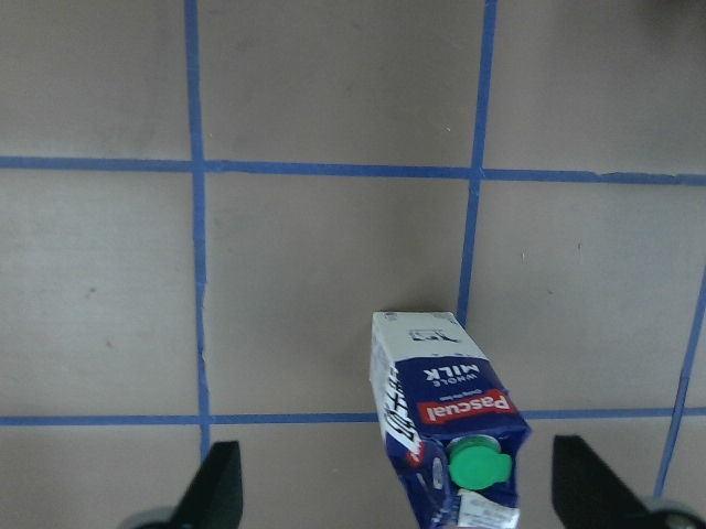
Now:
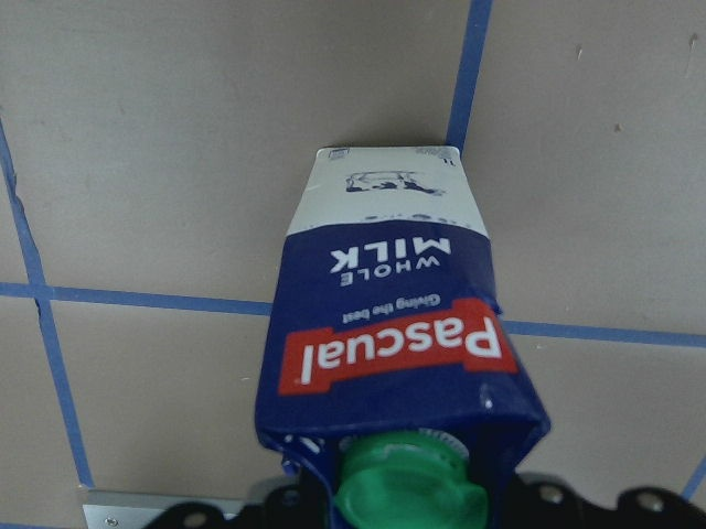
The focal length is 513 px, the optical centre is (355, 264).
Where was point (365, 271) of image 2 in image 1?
[444, 380]
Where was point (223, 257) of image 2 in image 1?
[326, 385]
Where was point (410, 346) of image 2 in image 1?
[473, 407]
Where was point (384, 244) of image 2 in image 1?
[448, 368]
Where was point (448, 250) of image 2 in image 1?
[478, 370]
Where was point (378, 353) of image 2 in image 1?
[460, 410]
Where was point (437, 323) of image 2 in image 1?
[482, 399]
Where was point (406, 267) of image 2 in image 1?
[462, 379]
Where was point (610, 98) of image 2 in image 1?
[543, 277]
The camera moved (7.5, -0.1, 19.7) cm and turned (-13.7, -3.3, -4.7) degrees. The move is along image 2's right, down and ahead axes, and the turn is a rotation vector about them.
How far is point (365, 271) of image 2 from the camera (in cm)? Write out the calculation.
In image 1: (444, 380)
Lens distortion: small
With the camera's turn undone = (444, 380) rotated by (13.7, 3.3, 4.7) degrees = (467, 264)
Disparity in x = 467 − 365 = 102 px
Pixels from centre = 467 − 355 = 112 px
Depth = (focal length × move right − pixels from centre × move ahead) ÷ disparity = (513 × 7.5 − 112 × 19.7) ÷ 102 = (3847.5 − 2206.4) ÷ 102 = 1641.1 ÷ 102 = 16.1 cm
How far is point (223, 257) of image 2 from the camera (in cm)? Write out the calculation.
In image 1: (326, 385)
Lens distortion: small
With the camera's turn undone = (326, 385) rotated by (13.7, 3.3, 4.7) degrees = (351, 259)
Disparity in x = 351 − 223 = 128 px
Pixels from centre = 351 − 355 = -4 px
Depth = (focal length × move right − pixels from centre × move ahead) ÷ disparity = (513 × 7.5 − (-4) × 19.7) ÷ 128 = (3847.5 − (-78.8)) ÷ 128 = 3926.3 ÷ 128 = 30.7 cm
